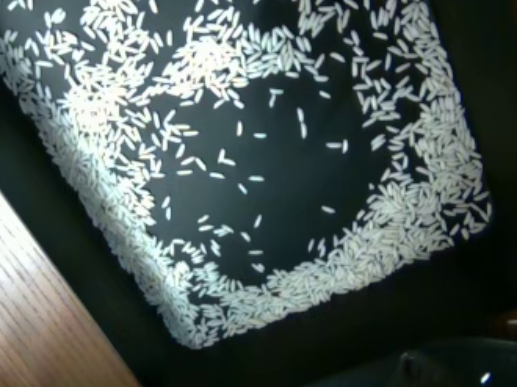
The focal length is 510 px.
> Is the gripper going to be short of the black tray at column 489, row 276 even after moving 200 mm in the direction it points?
no
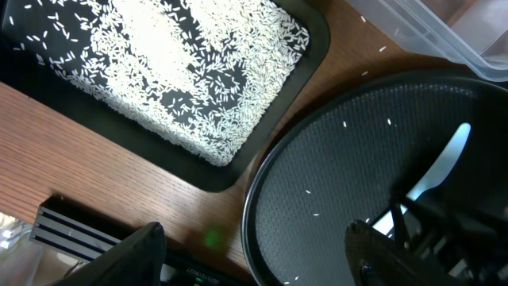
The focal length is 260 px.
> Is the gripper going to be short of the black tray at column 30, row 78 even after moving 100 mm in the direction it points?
yes
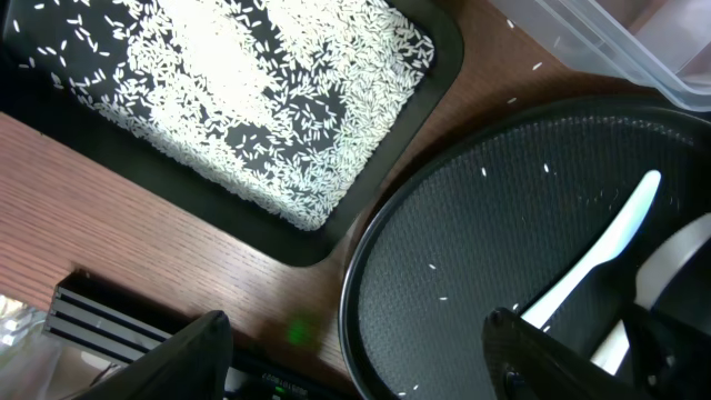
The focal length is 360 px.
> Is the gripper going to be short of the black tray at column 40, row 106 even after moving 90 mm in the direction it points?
yes
